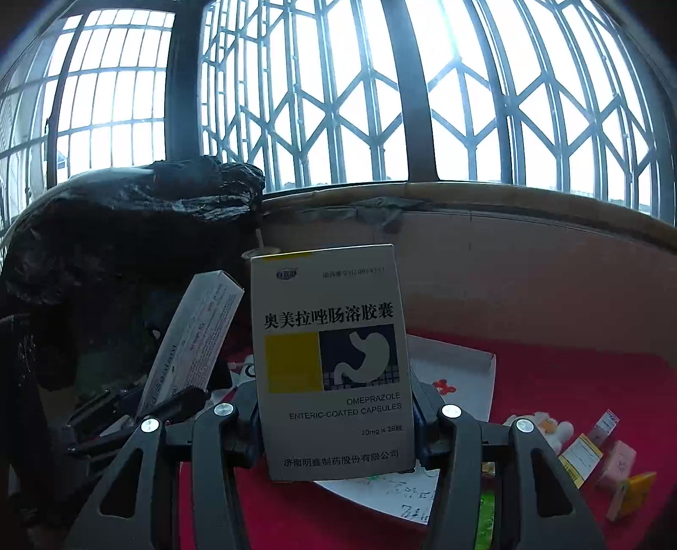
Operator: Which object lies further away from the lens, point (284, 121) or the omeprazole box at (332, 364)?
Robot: point (284, 121)
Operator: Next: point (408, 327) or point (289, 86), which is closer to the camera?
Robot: point (408, 327)
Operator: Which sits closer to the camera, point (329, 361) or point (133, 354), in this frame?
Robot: point (329, 361)
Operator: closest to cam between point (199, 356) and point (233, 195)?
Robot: point (199, 356)
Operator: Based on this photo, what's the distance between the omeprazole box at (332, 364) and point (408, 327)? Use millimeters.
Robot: 497 millimeters
